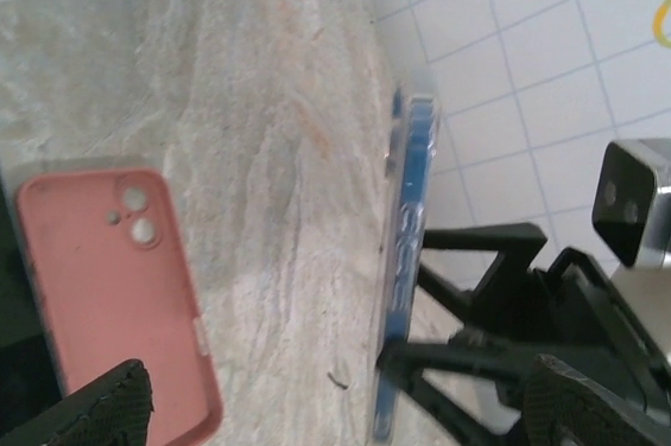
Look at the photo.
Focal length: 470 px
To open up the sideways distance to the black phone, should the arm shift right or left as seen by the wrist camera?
right
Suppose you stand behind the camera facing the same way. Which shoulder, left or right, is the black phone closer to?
left
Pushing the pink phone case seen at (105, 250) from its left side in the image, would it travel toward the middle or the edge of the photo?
the middle
